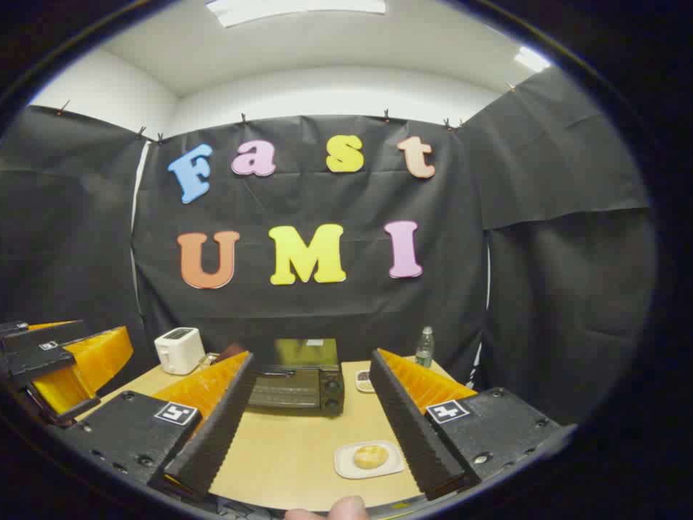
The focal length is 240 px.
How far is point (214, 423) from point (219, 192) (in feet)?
3.735

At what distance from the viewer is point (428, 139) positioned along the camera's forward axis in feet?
3.837

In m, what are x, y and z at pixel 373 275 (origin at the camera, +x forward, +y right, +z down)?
(1.057, 0.126, 0.080)

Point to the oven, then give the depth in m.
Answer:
[297,388], 0.477 m

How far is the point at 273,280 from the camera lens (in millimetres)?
1001

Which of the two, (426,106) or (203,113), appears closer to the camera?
(203,113)

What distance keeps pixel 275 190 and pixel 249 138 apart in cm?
39.4

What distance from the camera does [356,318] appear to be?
1012mm

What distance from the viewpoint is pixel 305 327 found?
98.1cm

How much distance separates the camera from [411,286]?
3.481ft

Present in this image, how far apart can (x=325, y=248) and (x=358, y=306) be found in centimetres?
33.3

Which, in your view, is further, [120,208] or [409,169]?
[409,169]

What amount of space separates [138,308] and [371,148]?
57.99 inches

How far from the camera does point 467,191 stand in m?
1.126

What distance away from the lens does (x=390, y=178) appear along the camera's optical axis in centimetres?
111.4

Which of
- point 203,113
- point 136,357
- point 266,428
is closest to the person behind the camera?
point 266,428

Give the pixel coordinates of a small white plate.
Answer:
(348,466)

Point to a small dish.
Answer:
(364, 380)

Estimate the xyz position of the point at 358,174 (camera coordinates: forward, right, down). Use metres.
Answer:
(1.093, 0.072, -0.486)

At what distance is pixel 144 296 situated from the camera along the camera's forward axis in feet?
2.457
